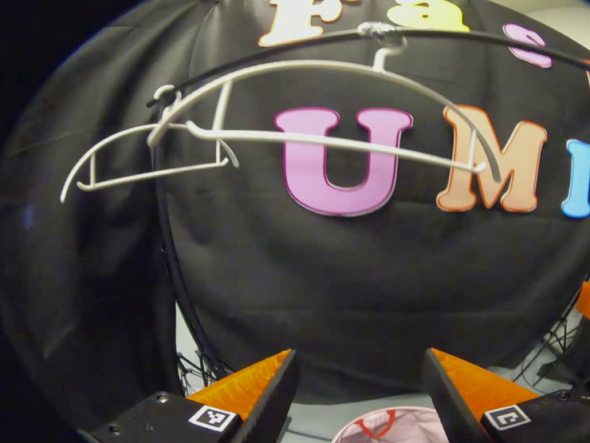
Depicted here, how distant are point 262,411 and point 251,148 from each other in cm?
61.2

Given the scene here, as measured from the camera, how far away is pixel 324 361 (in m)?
0.719

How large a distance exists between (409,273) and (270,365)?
0.560m

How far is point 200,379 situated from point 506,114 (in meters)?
1.498

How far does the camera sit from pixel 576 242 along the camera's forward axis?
1.260 ft

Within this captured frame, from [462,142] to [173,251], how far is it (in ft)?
2.100

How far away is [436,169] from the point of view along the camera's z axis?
20.25 inches

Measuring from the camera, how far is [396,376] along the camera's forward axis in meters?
0.695

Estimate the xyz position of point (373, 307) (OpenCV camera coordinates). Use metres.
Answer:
(0.205, 0.264, 0.625)

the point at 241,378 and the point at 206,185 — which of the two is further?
the point at 206,185

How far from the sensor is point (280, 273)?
0.656m

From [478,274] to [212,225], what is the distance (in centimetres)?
72.2

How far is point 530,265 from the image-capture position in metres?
0.461

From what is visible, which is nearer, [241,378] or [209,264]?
[241,378]

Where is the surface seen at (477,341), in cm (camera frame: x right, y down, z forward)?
(56.8, 43.6, 57.4)

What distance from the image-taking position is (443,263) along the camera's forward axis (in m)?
0.550

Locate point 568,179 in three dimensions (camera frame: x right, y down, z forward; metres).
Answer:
(0.706, -0.170, 0.374)

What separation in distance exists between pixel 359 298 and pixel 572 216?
683 mm

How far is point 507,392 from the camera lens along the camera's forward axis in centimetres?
5.0

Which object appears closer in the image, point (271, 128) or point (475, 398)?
point (475, 398)

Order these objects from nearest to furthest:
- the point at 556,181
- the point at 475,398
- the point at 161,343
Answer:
the point at 475,398 < the point at 556,181 < the point at 161,343

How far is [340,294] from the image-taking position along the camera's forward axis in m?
0.639

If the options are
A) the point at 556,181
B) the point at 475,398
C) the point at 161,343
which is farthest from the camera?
the point at 161,343
